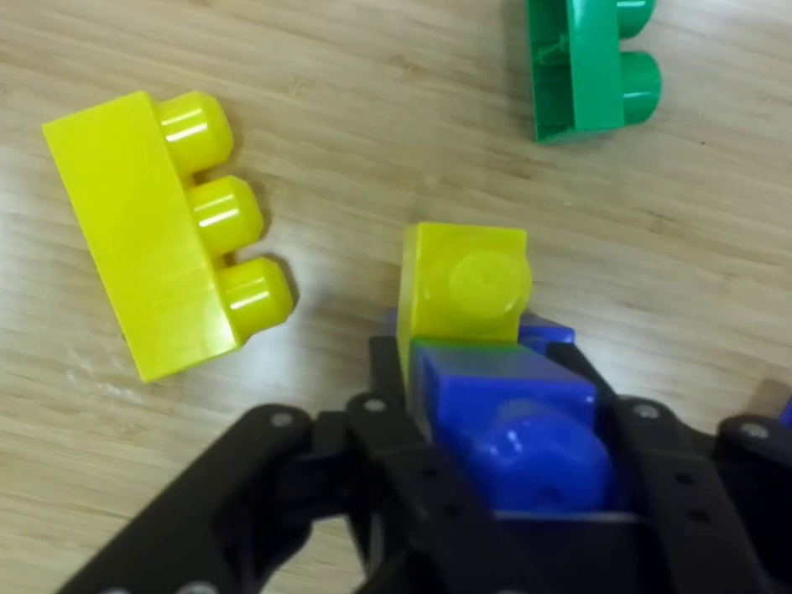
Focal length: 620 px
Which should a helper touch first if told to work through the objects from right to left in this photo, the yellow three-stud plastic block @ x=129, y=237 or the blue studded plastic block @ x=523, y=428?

the blue studded plastic block

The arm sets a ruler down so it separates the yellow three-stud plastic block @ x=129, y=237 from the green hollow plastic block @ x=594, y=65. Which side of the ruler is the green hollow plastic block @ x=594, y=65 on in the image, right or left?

right

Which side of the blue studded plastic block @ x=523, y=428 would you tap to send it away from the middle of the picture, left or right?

left

